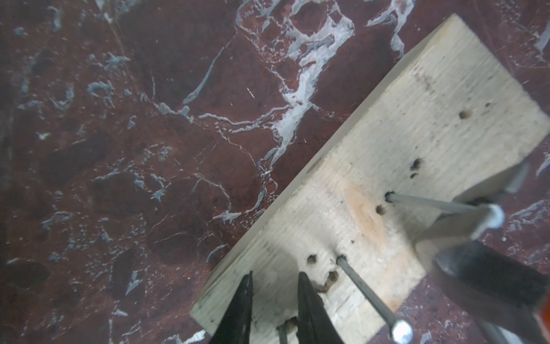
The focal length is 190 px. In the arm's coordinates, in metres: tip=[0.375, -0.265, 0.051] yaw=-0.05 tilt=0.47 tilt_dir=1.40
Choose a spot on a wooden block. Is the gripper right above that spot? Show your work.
Wooden block: at (449, 112)
Where the gripper would land: (274, 276)
Offset right in the image ≈ 0.093 m
Offset up in the image ≈ 0.079 m
Image right, in the arm's axes = (cos(yaw), sin(yaw)) = (cos(-0.05), sin(-0.05)) = (0.999, -0.050)
Image up, in the arm's axes = (-sin(yaw), cos(yaw)) = (0.050, 0.999)
Move = offset right × image right + offset up × image up = 0.093 × (0.999, -0.050) + 0.079 × (0.050, 0.999) = (0.097, 0.074) m
Goal = tip + move = (0.375, -0.265) + (0.097, 0.074) = (0.472, -0.191) m
Length of the move = √(0.097² + 0.074²) = 0.122 m
Lined up (within 0.02 m)? 0.122 ≥ 0.02, so no
